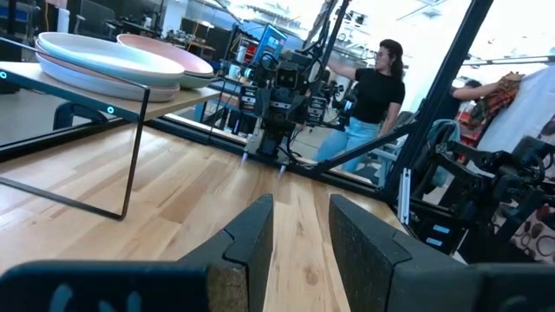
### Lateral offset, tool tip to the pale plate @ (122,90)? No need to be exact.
left: 8 inches

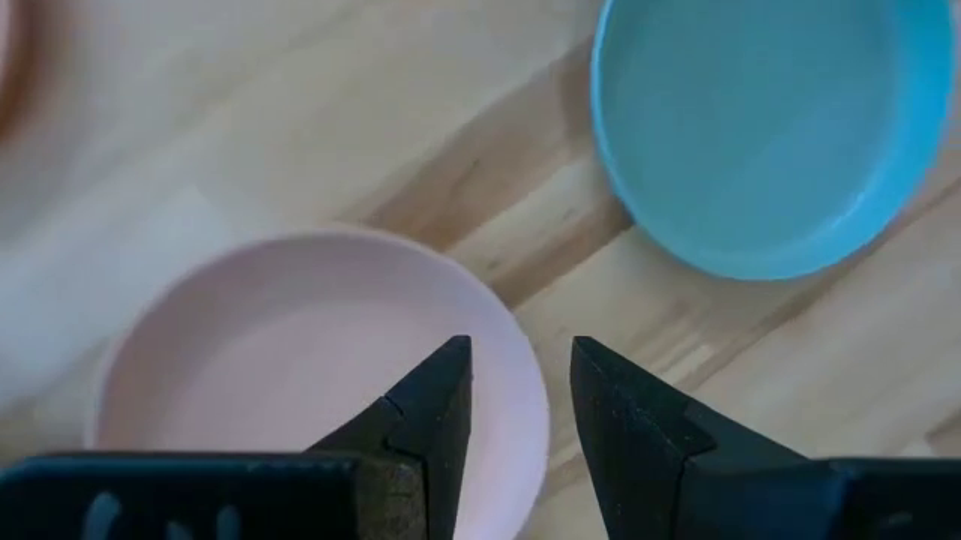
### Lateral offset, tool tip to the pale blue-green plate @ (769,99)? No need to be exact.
right: 5 inches

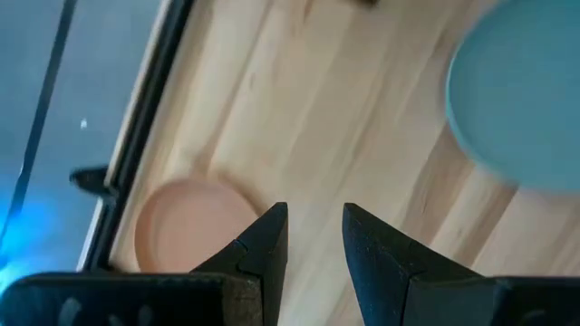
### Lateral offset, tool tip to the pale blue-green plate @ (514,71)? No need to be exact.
right: 8 inches

